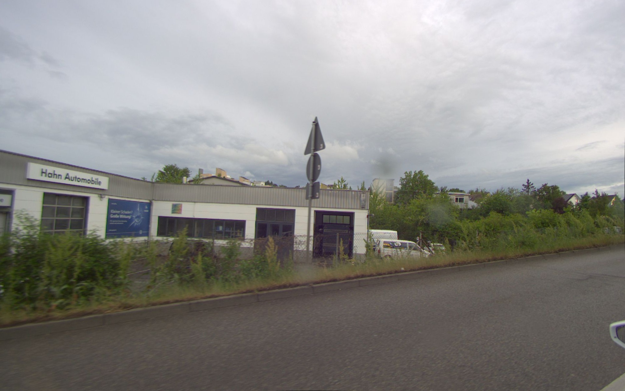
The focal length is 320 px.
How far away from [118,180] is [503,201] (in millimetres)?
79227

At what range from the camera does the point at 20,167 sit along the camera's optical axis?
15.3 m

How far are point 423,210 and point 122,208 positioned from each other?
32.6 metres

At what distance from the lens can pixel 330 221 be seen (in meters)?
34.9

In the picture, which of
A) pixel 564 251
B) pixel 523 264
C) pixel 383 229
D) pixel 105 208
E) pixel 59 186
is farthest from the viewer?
pixel 383 229

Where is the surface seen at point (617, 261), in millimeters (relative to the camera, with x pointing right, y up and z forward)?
(8177, -1648, 8655)

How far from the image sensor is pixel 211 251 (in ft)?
21.3

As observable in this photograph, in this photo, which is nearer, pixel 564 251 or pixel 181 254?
pixel 564 251

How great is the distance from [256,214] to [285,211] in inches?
89.9

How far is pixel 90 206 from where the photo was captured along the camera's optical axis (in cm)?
1975

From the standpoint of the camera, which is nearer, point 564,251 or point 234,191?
point 564,251

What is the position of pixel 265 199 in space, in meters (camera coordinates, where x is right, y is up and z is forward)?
(-3.82, -0.16, 24.98)

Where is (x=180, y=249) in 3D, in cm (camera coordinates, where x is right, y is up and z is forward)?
(-225, -83, 535)

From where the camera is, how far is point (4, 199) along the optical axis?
1464cm

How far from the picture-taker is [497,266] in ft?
25.9

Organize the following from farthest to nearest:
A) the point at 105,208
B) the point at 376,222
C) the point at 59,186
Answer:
1. the point at 376,222
2. the point at 105,208
3. the point at 59,186

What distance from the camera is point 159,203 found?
25.7m

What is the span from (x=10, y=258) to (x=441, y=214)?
40552 mm

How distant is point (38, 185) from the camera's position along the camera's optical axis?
53.4 ft

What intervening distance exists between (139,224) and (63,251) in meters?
22.0

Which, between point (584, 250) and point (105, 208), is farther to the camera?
point (105, 208)

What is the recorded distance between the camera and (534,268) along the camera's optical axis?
7.54 meters

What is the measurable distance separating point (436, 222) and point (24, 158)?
38025mm
